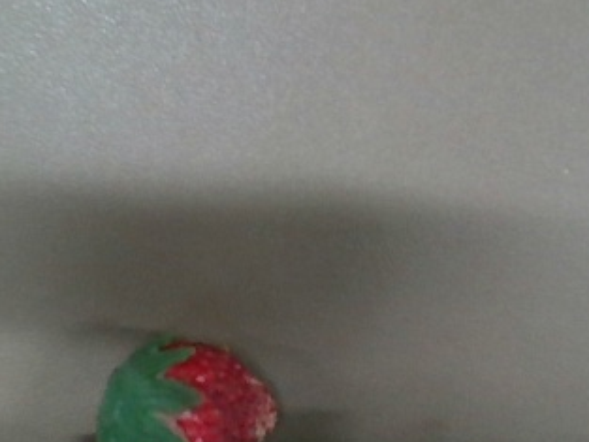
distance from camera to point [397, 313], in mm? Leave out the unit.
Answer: 168
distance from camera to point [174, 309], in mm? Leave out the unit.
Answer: 160
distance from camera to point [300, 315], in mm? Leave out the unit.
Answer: 164
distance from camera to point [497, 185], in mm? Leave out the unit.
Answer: 167
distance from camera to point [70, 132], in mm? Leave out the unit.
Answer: 152
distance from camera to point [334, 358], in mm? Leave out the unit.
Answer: 167
